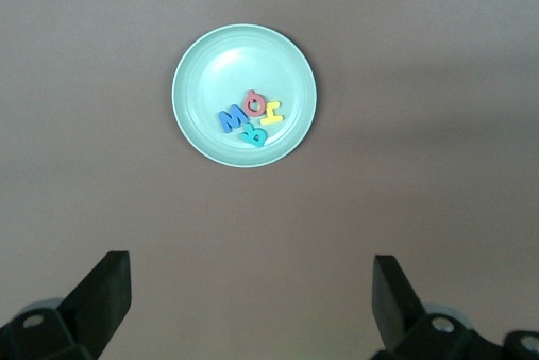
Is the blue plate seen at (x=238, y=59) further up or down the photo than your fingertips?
In the photo, the blue plate seen at (x=238, y=59) appears further up.
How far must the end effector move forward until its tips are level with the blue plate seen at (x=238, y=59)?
42.4 centimeters or so.
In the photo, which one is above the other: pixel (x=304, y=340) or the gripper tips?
The gripper tips appear above pixel (x=304, y=340) in the photo.
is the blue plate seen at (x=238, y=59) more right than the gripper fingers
No.
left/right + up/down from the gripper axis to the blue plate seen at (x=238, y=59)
Shift 4.6 centimeters left and 11.0 centimeters up.
